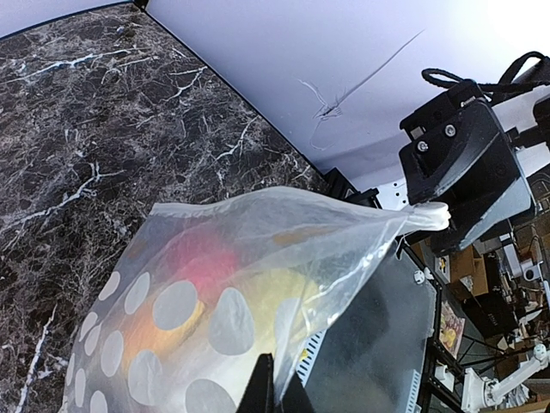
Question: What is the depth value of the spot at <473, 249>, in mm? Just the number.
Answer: 2900

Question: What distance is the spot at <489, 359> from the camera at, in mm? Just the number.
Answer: 2454

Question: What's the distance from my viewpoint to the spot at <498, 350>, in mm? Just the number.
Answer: 2541

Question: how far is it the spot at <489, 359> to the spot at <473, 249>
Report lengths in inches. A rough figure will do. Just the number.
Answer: 53

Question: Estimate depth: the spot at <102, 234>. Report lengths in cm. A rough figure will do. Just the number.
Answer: 35

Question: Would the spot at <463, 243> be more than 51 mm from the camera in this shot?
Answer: Yes.

